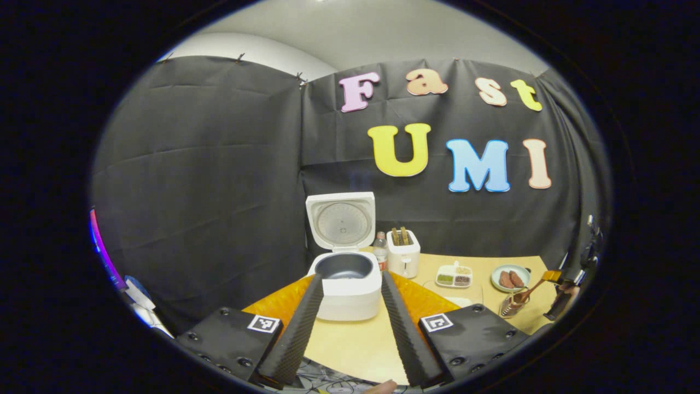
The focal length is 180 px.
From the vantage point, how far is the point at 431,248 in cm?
94.9

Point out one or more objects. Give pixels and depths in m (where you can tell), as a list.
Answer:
- white rice cooker (344,282): 0.454 m
- holder (513,304)

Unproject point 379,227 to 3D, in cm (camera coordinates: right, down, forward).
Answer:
(17.6, 19.3, 108.0)

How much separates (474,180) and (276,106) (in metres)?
1.41

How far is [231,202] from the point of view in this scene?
80.2 cm

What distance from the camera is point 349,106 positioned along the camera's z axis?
1.06 metres

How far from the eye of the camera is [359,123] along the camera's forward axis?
40.86 inches

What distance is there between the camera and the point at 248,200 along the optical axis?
899 mm

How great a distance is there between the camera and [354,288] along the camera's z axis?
0.42 m

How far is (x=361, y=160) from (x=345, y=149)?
0.15m

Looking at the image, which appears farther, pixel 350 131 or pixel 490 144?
pixel 350 131

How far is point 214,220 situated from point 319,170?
31.41 inches

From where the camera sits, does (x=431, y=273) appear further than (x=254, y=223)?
No

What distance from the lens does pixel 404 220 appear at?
1001 millimetres

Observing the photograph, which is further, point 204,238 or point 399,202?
point 399,202

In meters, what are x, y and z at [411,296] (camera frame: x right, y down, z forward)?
(0.040, 0.072, 0.094)

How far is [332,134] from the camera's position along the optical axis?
1143mm

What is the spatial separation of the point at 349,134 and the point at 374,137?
0.621 feet
